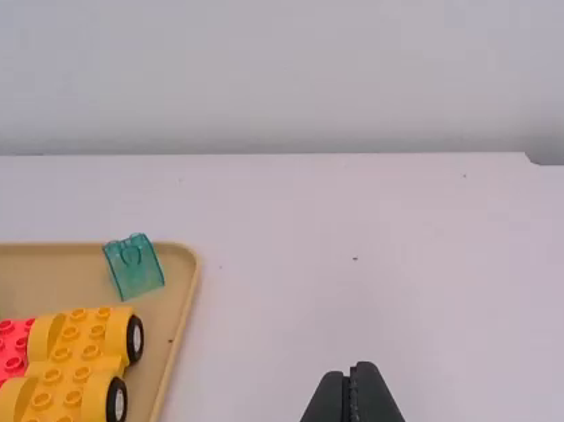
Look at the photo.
depth of the spot at pixel (x=251, y=402)
(in cm) Round it.
Answer:
31 cm.
depth of the spot at pixel (x=291, y=385)
(in cm) Round it.
Answer:
32 cm.
depth of the spot at pixel (x=167, y=366)
(in cm) Round it.
Answer:
33 cm.
depth of the spot at pixel (x=111, y=0)
(in cm) Round it.
Answer:
52 cm.
